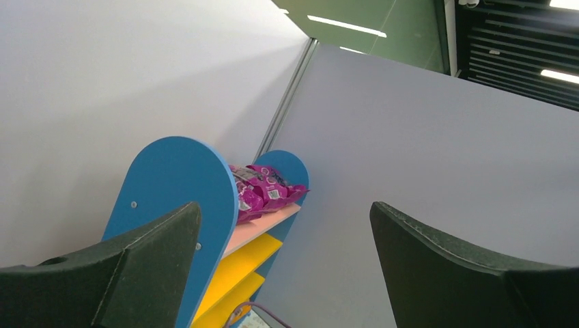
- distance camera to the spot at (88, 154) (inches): 25.7
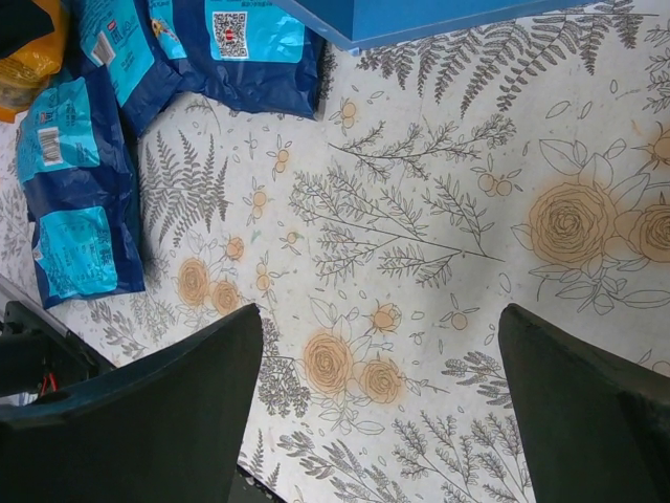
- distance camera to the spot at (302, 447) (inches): 12.2
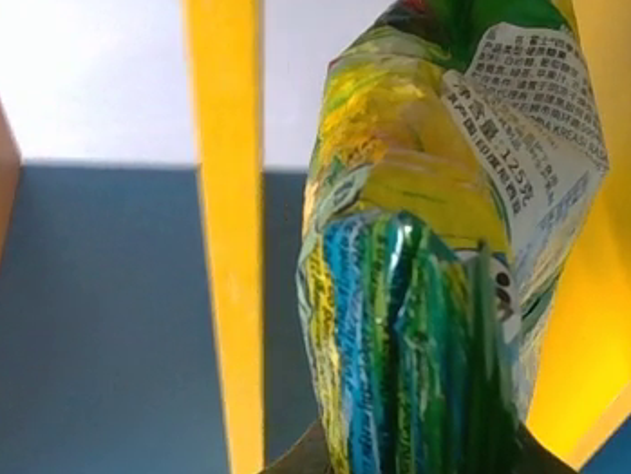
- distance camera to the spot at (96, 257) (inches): 16.3
